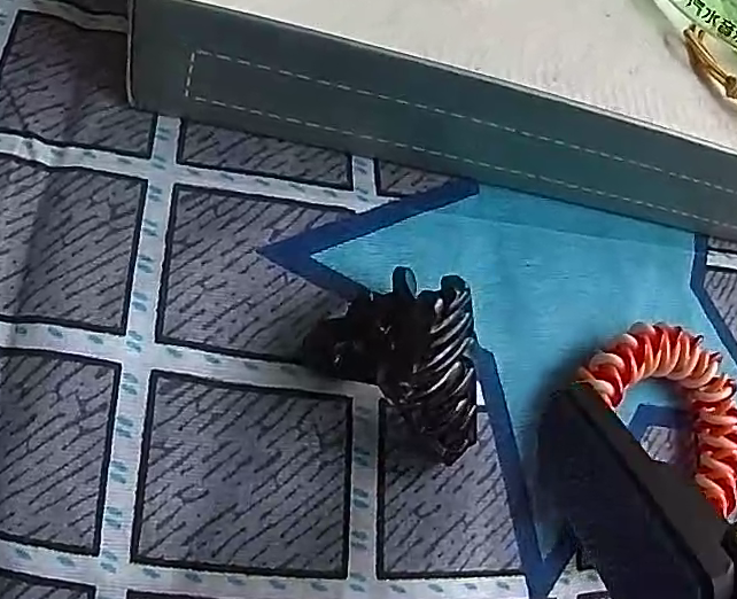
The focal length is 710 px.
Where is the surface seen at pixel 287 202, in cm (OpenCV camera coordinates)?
(-1.7, -2.0, 14.4)

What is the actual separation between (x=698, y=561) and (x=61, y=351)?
106 mm

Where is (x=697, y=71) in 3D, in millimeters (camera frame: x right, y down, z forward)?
(111, -69, 206)

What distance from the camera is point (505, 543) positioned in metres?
0.132

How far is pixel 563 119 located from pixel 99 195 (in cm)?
9.4

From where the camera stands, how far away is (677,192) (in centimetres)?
16.0

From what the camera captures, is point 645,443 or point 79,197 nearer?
point 79,197

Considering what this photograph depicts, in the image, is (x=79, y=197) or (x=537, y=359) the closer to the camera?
(x=79, y=197)

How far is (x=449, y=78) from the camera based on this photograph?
126mm

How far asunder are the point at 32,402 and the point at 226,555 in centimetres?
4.3

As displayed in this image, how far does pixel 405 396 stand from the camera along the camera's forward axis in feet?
0.396

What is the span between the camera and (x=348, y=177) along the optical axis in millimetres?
152

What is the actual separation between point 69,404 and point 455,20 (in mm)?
136

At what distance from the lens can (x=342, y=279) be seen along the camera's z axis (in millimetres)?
142

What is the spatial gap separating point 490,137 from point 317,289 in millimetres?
48

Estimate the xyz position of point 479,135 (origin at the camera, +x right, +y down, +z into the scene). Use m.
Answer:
(0.024, -0.033, 0.144)

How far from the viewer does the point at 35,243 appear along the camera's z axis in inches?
4.85

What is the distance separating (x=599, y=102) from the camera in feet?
0.602

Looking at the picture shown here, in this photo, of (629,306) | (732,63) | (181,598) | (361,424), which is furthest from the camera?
(732,63)

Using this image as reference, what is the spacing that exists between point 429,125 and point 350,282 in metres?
0.036

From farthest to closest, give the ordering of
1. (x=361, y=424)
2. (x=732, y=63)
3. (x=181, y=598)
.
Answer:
(x=732, y=63)
(x=361, y=424)
(x=181, y=598)

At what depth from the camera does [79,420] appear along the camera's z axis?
0.375 feet

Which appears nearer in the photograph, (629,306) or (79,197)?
(79,197)
